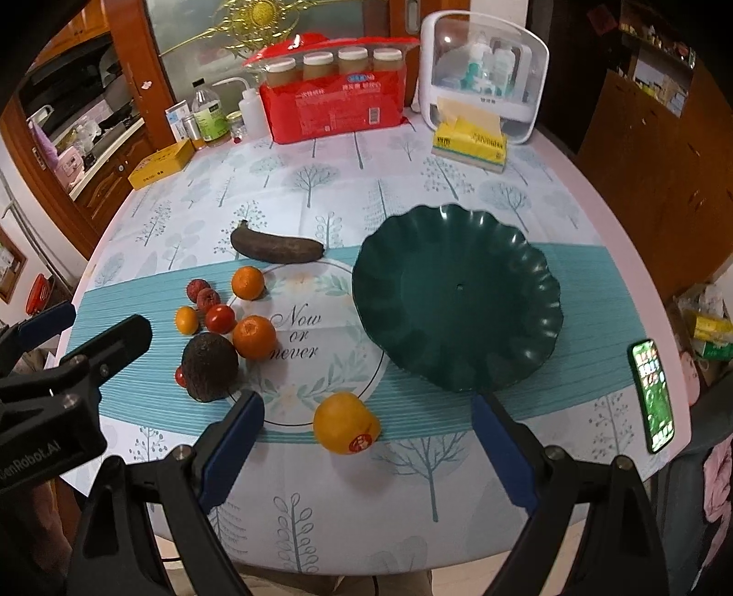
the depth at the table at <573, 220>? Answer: 36.2 cm
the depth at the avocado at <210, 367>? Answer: 22.2 cm
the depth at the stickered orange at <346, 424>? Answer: 19.9 cm
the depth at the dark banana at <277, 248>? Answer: 30.9 cm
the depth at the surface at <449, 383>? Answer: 23.4 cm
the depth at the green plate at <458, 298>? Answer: 29.2 cm
